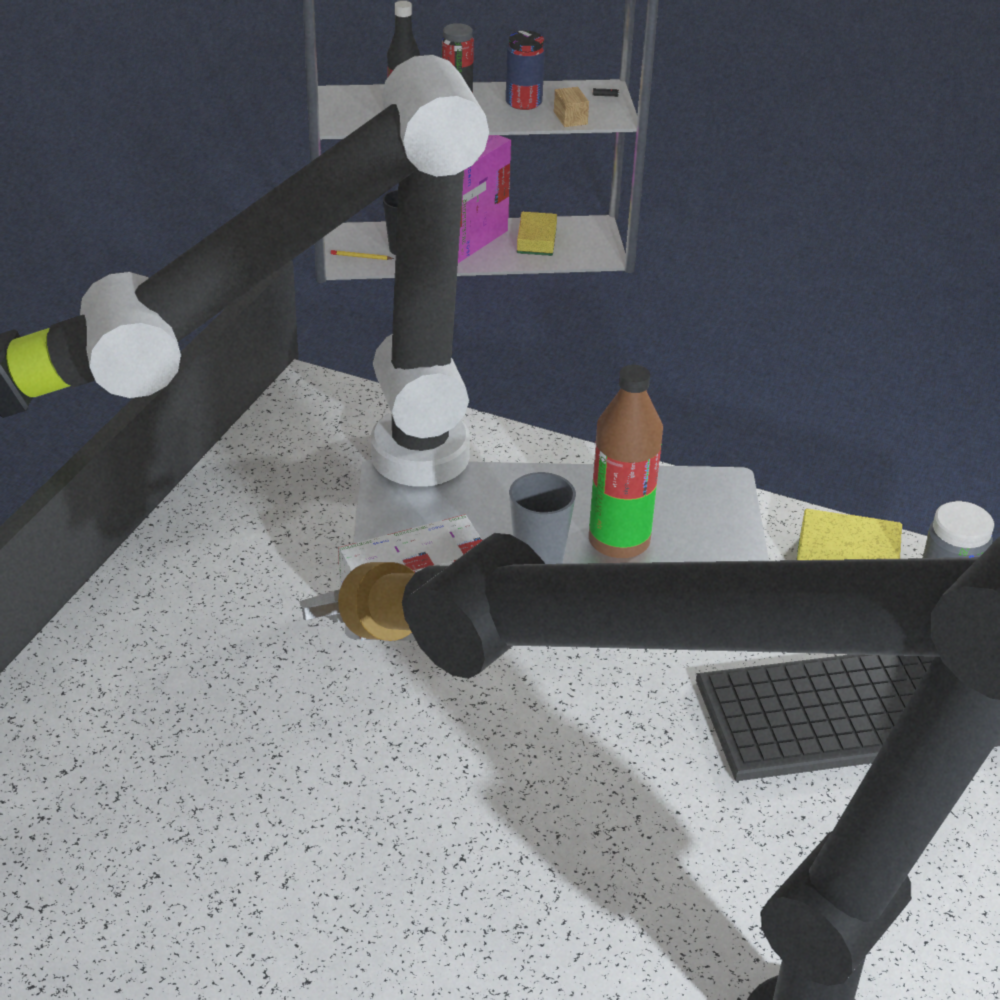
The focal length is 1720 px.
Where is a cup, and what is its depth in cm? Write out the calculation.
Pixel: (542, 513)
Edges: (511, 511), (570, 522)
Size in the image = √((570 − 511)² + (522 − 511)²) = 60 px
Actual size ≈ 6.0 cm
Depth = focal length × actual size ÷ size in the image = 1720 × 6.0 ÷ 60 = 172.0 cm
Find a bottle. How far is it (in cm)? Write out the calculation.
Pixel: (626, 469)
Edges: (594, 458), (658, 464)
Size in the image = √((658 − 594)² + (464 − 458)²) = 64 px
Actual size ≈ 6.5 cm
Depth = focal length × actual size ÷ size in the image = 1720 × 6.5 ÷ 64 = 174.7 cm
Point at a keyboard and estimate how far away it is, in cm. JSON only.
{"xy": [808, 711], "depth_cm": 160.6}
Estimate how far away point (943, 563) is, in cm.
100.6
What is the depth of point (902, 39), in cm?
429.4
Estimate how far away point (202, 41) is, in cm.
417.5
